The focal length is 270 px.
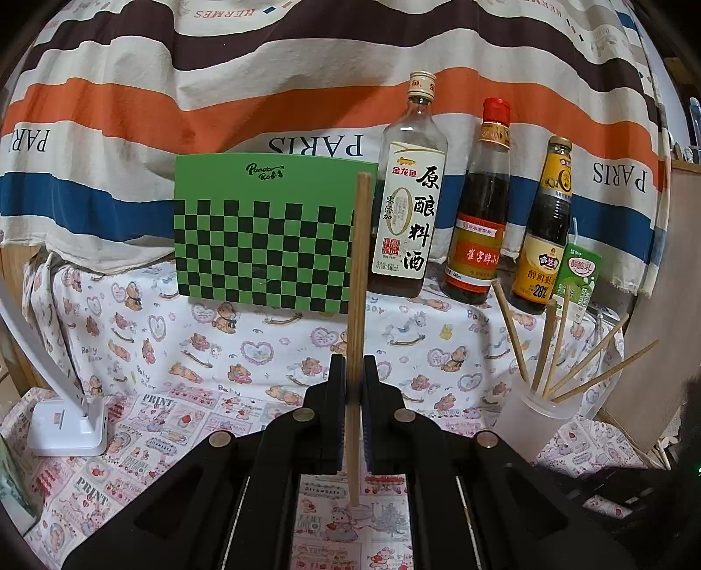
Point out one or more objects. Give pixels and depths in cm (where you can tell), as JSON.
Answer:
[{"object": "single wooden chopstick", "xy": [357, 307]}, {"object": "yellow-labelled sauce bottle", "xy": [546, 236], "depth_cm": 26.5}, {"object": "frosted plastic cup", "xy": [532, 423], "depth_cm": 20.8}, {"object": "red-capped dark bottle", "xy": [480, 210], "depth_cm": 26.6}, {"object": "tabletop", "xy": [154, 350], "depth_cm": 26.1}, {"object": "striped drape", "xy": [307, 96], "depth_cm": 24.4}]

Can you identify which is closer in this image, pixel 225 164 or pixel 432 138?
pixel 225 164

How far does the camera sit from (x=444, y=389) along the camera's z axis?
1.021 ft

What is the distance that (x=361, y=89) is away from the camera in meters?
0.269

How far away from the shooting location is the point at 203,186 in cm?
18.6

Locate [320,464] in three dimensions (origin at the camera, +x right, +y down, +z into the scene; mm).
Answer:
(-8, 47, 62)

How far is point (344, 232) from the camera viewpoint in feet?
0.690

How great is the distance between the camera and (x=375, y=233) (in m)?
0.275

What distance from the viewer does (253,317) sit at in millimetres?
258

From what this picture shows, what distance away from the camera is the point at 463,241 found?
285 millimetres

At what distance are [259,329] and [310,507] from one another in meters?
0.182

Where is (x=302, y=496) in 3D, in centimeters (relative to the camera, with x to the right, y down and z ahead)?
(-4.2, 18.5, 19.0)

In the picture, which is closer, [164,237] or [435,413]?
[164,237]

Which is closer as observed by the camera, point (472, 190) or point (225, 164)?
point (225, 164)

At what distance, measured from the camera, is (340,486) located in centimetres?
20.7

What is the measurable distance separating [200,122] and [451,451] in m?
0.346

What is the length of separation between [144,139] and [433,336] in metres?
0.397

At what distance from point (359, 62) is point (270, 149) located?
160 millimetres
